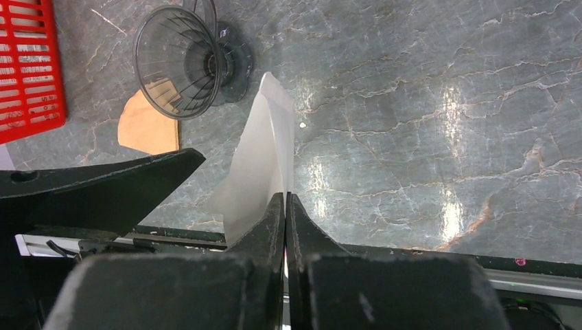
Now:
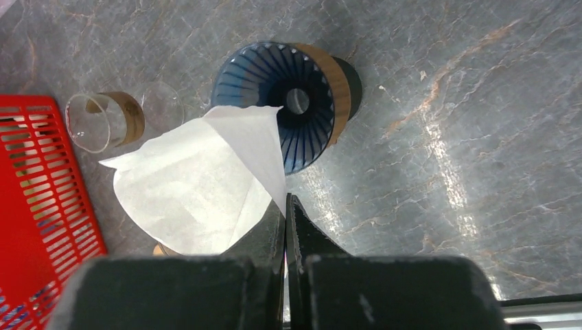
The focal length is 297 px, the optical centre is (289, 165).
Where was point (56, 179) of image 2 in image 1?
out of view
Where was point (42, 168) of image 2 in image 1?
out of view
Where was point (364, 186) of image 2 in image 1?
[469, 49]
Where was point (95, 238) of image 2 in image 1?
[51, 71]
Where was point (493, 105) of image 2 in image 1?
out of view
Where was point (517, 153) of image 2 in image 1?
out of view
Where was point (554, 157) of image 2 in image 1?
out of view
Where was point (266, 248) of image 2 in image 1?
on the gripper
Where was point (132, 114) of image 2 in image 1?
out of view
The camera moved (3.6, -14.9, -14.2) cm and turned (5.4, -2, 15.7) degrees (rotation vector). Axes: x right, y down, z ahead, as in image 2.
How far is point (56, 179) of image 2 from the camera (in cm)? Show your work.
In image 1: out of view, so can't triangulate
Estimated depth ≈ 53.4 cm
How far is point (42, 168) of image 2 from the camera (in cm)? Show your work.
In image 1: out of view, so can't triangulate
Estimated depth ≈ 51.6 cm
